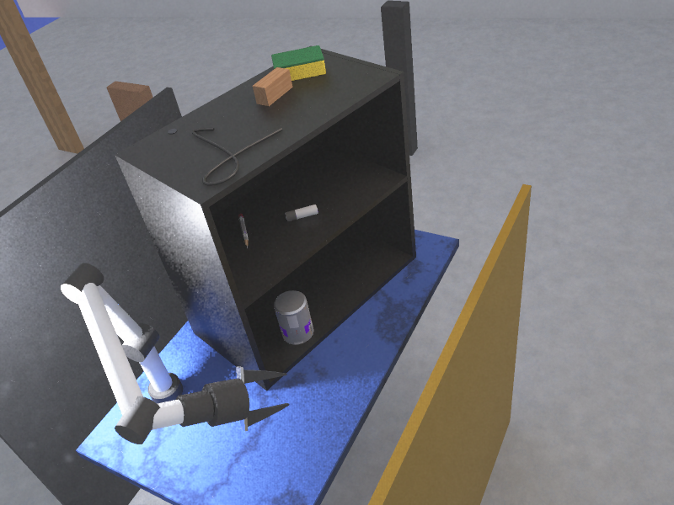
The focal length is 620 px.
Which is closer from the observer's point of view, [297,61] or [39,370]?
[297,61]

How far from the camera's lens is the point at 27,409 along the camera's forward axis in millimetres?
1592

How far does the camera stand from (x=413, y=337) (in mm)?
2402

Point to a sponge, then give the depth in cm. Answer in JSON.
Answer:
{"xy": [301, 62], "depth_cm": 127.2}

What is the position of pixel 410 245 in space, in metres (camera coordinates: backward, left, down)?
(-1.565, -0.187, -0.018)

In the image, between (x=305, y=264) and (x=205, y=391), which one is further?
(x=305, y=264)

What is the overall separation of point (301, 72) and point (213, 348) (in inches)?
26.01

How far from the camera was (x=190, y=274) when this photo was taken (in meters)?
1.258

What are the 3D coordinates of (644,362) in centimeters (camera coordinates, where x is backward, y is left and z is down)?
(-217.7, -108.5, 38.7)

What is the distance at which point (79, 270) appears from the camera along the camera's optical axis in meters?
1.171

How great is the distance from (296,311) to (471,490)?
2.457 ft

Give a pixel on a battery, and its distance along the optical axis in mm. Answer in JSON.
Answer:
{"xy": [301, 213], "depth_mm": 1343}

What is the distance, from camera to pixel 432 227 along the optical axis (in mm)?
2868

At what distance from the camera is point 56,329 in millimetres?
1618

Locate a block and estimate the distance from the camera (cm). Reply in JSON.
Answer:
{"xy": [272, 87], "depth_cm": 121.9}

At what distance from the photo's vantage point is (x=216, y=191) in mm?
1031

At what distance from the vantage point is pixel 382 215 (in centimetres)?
157.7

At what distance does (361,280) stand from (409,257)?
14.4 cm

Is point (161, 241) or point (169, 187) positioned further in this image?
point (161, 241)

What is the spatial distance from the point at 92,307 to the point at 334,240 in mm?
714
